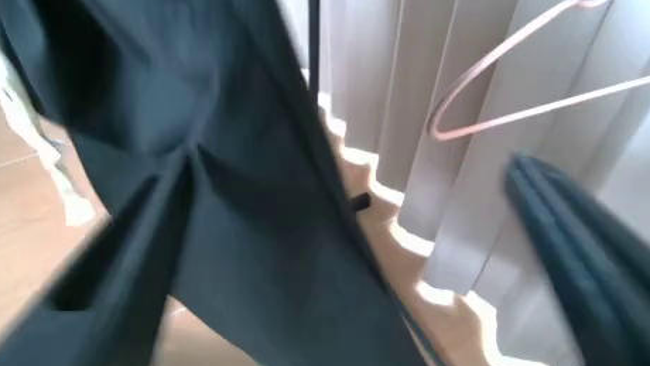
The depth of the spot at column 423, row 115 is 4.0 feet.
The straight-line distance between the spot at column 394, row 52 and the spot at column 332, row 14 is 1.0 feet.
Seen from the camera, the spot at column 332, row 14 lies at a depth of 4.6 feet.
Of the two, the spot at column 361, row 144 and the spot at column 394, row 52, the one nearest the camera is the spot at column 394, row 52.
